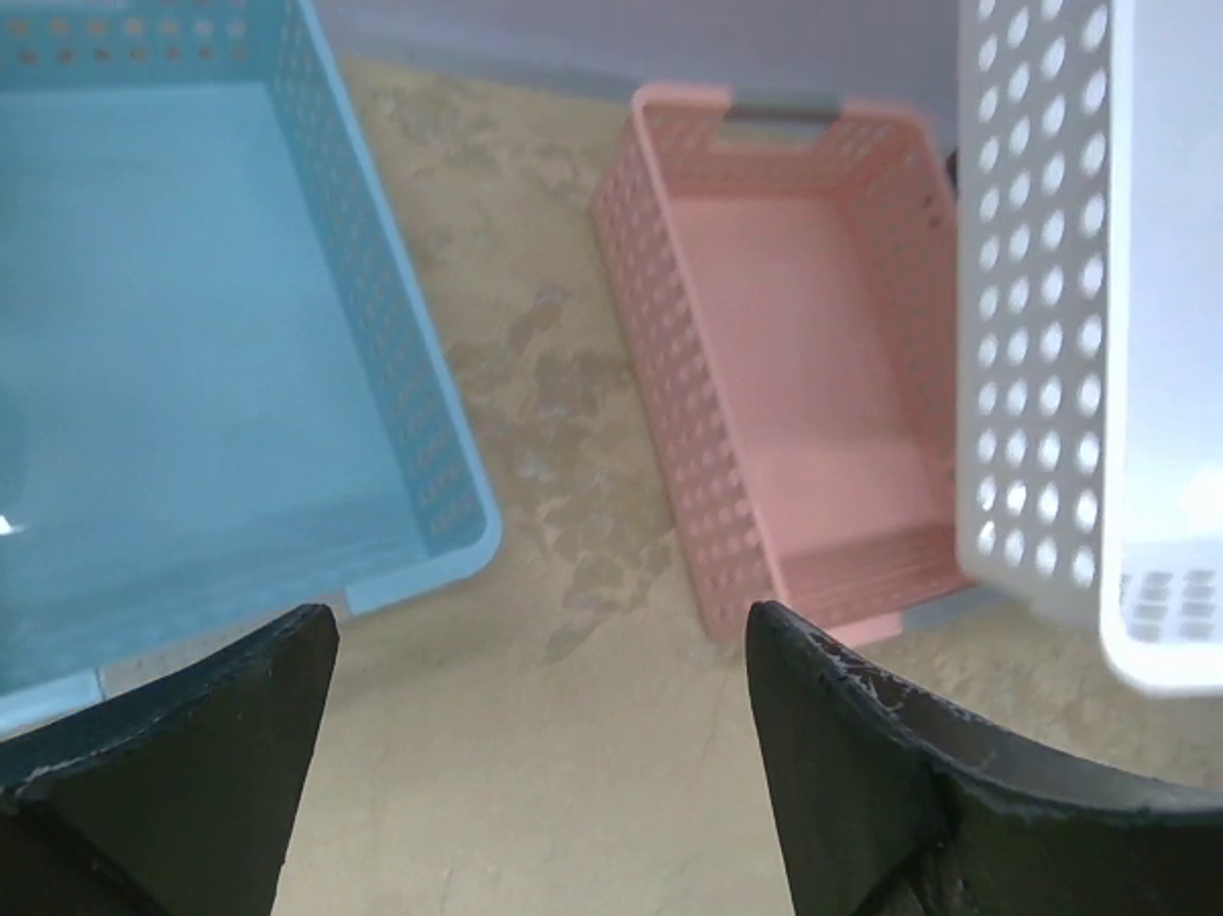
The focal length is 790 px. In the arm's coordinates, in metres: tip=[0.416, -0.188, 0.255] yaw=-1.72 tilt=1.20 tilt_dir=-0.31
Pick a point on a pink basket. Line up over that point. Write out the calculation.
Pink basket: pixel (782, 267)
Spot straight below the gripper: (361, 702)
Error right in the image ≈ 0.242 m
Error up in the image ≈ 0.280 m
Image right, in the arm's axes = (cos(yaw), sin(yaw)) = (cos(-1.72), sin(-1.72)) = (-0.149, -0.989)
Image up, in the arm's axes = (-sin(yaw), cos(yaw)) = (0.989, -0.149)
Move = error right · image right + error up · image up = 0.242 · (-0.149, -0.989) + 0.280 · (0.989, -0.149) = (0.241, -0.281) m
Target = tip + move = (0.416, -0.188) + (0.241, -0.281) = (0.657, -0.469) m
Distance to move = √(0.241² + (-0.281)²) = 0.370 m
Lined up already (within 0.02 m)? 0.370 ≥ 0.02, so no
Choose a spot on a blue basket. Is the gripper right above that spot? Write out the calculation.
Blue basket: pixel (194, 428)
Spot straight below the gripper: (361, 702)
Error right in the image ≈ -0.085 m
Error up in the image ≈ 0.116 m
Image right, in the arm's axes = (cos(yaw), sin(yaw)) = (cos(-1.72), sin(-1.72)) = (-0.149, -0.989)
Image up, in the arm's axes = (-sin(yaw), cos(yaw)) = (0.989, -0.149)
Move = error right · image right + error up · image up = -0.085 · (-0.149, -0.989) + 0.116 · (0.989, -0.149) = (0.127, 0.067) m
Target = tip + move = (0.416, -0.188) + (0.127, 0.067) = (0.543, -0.121) m
Distance to move = √(0.127² + 0.067²) = 0.144 m
Lined up (within 0.02 m)? 0.144 ≥ 0.02, so no
